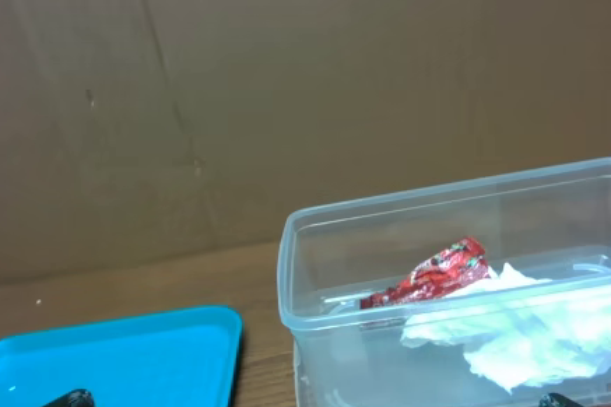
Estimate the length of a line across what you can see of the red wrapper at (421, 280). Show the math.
Physical size: about 12.4 cm
Opposite edges: (361, 305), (484, 254)
Size in the image = sqrt((484 - 361)^2 + (305 - 254)^2) = 133 px
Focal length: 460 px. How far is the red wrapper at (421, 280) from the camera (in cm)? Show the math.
Depth = focal length * physical size / size in the image = 460 * 12.4 / 133 = 42.9 cm
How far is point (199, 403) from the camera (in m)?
0.37
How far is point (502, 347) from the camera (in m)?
0.31
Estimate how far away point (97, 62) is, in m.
0.54
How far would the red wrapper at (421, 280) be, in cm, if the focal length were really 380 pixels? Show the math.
Depth = focal length * physical size / size in the image = 380 * 12.4 / 133 = 35.4 cm
